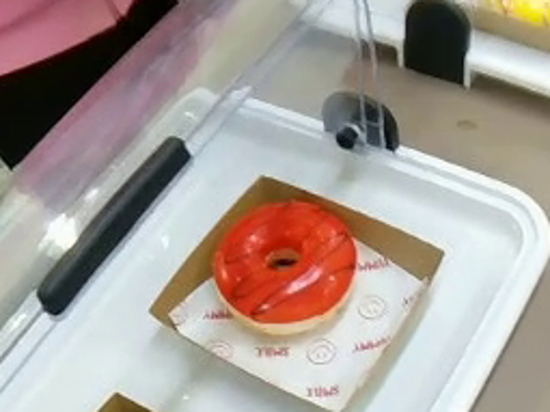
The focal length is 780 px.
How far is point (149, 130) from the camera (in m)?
0.35
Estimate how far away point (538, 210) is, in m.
0.48
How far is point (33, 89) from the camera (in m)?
0.71
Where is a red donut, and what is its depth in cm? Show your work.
Location: (285, 262)
Edge pixels: (214, 267), (354, 267)
Apparent span = 354 - 214 = 140 px
True span ≈ 8.8 cm
Depth = focal length · true span / apparent span = 780 · 8.8 / 140 = 49.0 cm
